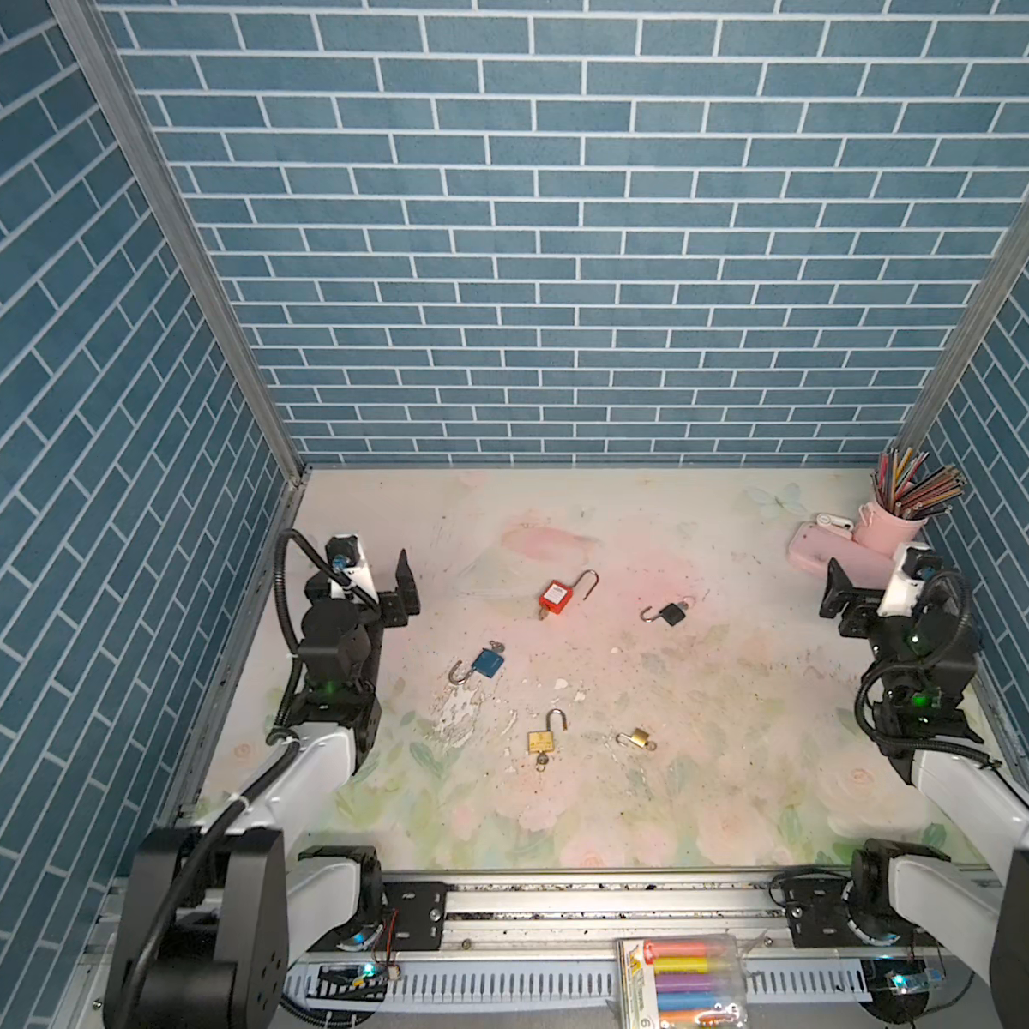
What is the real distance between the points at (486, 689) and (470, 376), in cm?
53.7
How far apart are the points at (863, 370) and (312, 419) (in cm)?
100.5
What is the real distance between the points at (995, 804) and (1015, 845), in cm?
5.2
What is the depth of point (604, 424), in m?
1.200
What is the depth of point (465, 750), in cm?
88.7
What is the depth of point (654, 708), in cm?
92.5
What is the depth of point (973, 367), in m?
1.052
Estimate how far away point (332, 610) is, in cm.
65.5
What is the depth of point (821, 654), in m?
0.988
